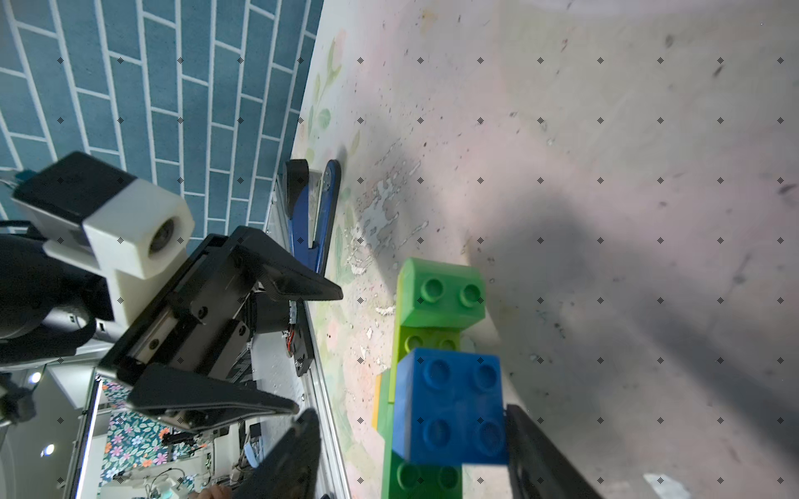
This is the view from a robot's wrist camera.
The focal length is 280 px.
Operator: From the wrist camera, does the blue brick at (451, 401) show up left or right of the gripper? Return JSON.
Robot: {"answer": "right"}
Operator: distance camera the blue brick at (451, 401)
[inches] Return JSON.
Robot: {"answer_in": 3.3}
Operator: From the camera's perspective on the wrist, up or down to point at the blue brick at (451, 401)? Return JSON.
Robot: {"answer": "up"}
